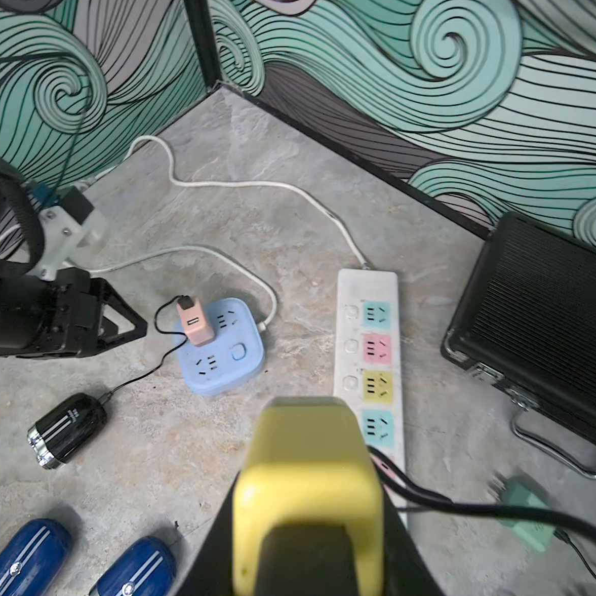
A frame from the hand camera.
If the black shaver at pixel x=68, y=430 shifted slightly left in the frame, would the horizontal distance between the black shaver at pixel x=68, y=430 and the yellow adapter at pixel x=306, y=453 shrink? No.
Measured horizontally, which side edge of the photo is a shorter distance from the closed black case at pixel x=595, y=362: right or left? Right.
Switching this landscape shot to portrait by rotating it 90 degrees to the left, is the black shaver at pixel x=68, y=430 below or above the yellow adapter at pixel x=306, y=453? Below.
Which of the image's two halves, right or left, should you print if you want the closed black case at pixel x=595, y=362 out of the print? Left.
